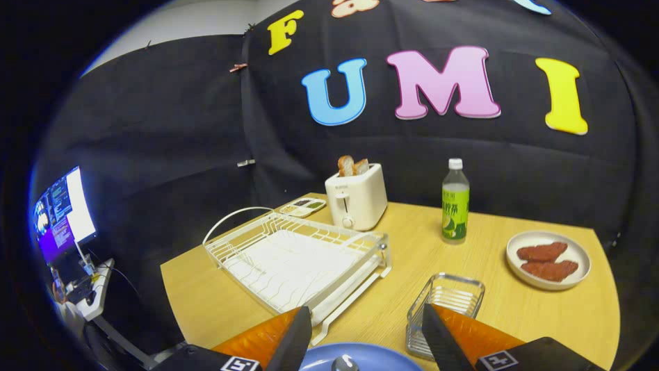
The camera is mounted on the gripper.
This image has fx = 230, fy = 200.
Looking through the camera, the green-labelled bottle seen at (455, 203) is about 398mm away.
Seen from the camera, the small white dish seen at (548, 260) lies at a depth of 248mm.
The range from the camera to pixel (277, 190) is 1183mm.
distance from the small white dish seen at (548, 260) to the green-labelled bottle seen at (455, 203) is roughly 237mm
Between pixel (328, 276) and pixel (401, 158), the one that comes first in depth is pixel (328, 276).
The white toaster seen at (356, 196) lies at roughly 539mm from the camera.
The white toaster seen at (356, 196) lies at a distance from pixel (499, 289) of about 386mm.
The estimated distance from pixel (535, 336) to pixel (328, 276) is 383mm.
